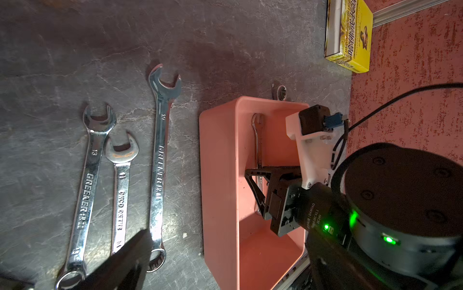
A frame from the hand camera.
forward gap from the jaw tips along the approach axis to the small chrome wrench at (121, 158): 83mm
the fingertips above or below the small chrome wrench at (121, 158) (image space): below
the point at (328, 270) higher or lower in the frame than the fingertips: lower
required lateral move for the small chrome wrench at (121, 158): left
